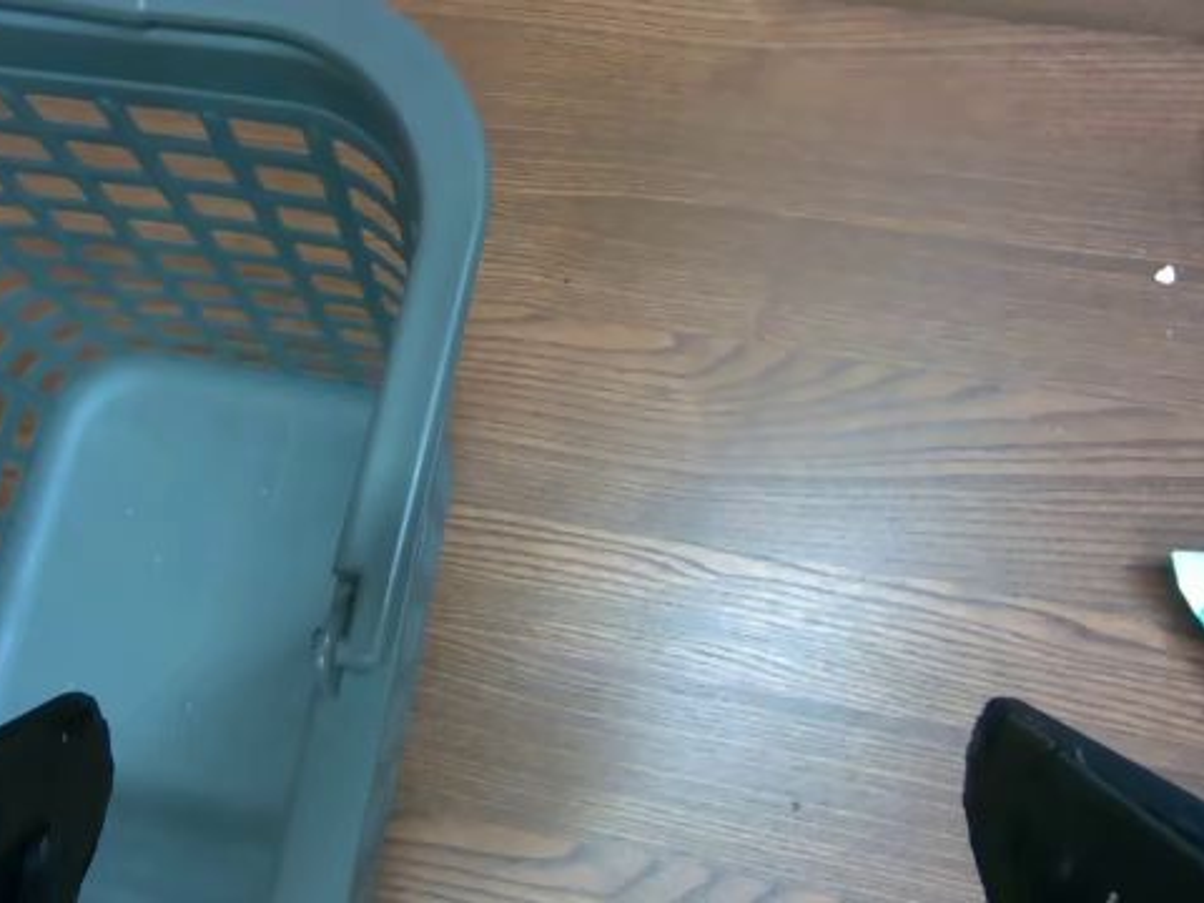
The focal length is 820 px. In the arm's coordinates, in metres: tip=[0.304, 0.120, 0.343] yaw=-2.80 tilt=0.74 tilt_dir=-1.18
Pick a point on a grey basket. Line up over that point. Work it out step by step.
Grey basket: pixel (104, 224)
Where the gripper would land: (554, 700)
Error right in the image: about -0.188 m
Error up in the image: about 0.192 m
Image right, in the arm's axes = (cos(yaw), sin(yaw)) = (cos(-2.80), sin(-2.80)) = (-0.942, -0.335)
Image up, in the arm's axes = (-sin(yaw), cos(yaw)) = (0.335, -0.942)
Move = error right * image right + error up * image up = -0.188 * (-0.942, -0.335) + 0.192 * (0.335, -0.942) = (0.241, -0.118) m
Goal = tip + move = (0.304, 0.120) + (0.241, -0.118) = (0.545, 0.002) m
Distance to move = sqrt(0.241^2 + (-0.118)^2) = 0.268 m
Lined up before moving (within 0.02 m)? 0.268 >= 0.02, so no
